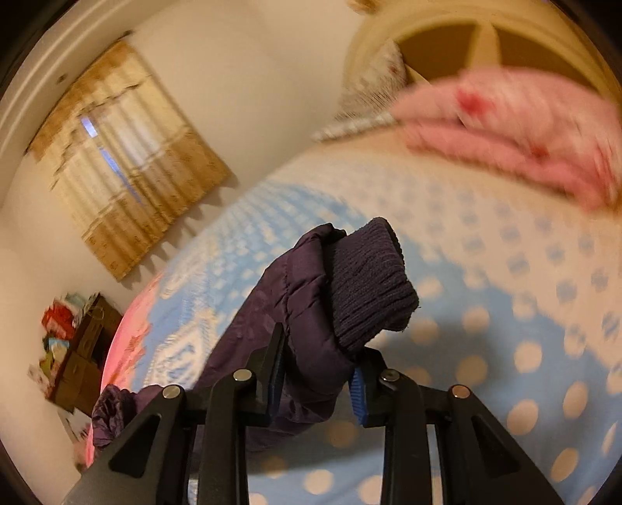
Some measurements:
If I'm looking through this camera, how far away is the point at (323, 462)? Reply in plain English. 17.8 cm or so.
Is the point at (393, 155) set back farther from the camera than the sleeve at pixel (311, 311)? Write 1 for yes and 0 for no. 1
Which would the camera see as farther away: the point at (188, 109) or the point at (238, 253)? Reply in plain English. The point at (188, 109) is the farther one.
Camera-to-point at (221, 228) range? Reply in plain English. 98.0 cm, roughly.
Estimate the distance between the camera and the point at (390, 183). Reply in plain English. 48.7 cm.
